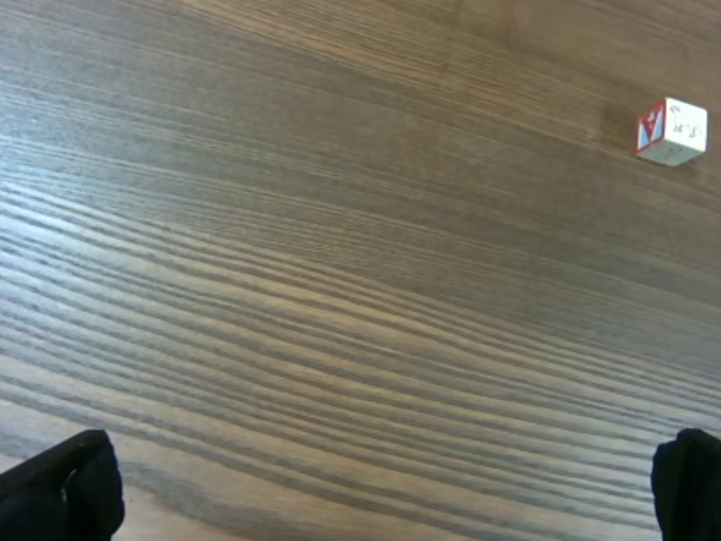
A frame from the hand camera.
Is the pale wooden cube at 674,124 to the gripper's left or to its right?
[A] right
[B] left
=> A
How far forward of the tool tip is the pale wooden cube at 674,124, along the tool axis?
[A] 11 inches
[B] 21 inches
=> A
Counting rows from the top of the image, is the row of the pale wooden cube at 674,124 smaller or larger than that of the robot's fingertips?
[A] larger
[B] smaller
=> B
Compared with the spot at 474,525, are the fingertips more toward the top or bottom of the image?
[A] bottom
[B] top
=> B
